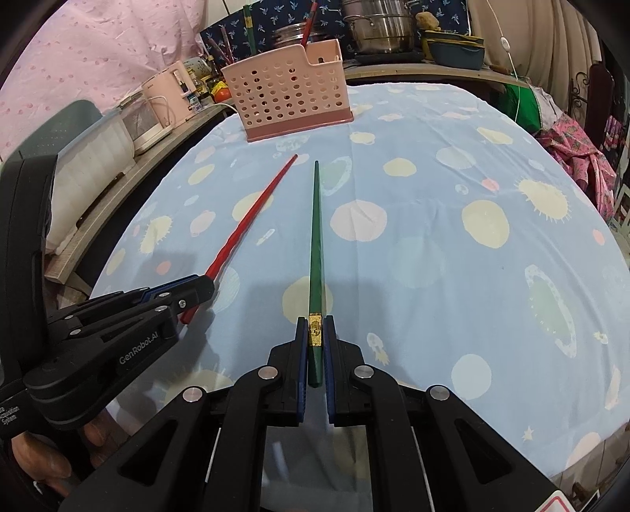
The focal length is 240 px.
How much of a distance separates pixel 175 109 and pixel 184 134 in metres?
0.297

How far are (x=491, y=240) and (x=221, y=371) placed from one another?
0.210 m

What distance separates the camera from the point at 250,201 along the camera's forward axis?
25.0 centimetres

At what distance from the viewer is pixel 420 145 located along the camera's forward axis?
24.4cm

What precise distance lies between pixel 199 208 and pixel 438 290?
0.896 feet

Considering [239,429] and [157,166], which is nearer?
[239,429]

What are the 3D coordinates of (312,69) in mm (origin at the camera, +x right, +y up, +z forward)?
(-6, 284, 272)

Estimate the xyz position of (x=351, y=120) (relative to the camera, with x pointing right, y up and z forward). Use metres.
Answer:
(0.054, 0.226, 0.331)

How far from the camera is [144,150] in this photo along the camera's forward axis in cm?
56.5

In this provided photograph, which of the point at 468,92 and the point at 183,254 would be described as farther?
the point at 468,92

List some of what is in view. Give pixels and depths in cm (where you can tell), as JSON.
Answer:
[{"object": "holder", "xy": [289, 106], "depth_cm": 32.5}, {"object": "green chopstick", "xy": [315, 236], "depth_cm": 17.2}, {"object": "red chopstick", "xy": [249, 218], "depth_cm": 22.4}, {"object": "white bin", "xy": [94, 157]}]

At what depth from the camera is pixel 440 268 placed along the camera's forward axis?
0.146m

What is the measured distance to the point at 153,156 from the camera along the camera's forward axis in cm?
44.4

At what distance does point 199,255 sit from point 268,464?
0.188 meters

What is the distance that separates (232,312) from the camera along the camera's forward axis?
164 millimetres

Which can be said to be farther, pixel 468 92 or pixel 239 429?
pixel 468 92

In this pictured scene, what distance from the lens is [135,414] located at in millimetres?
123

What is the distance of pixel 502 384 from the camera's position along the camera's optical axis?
90mm
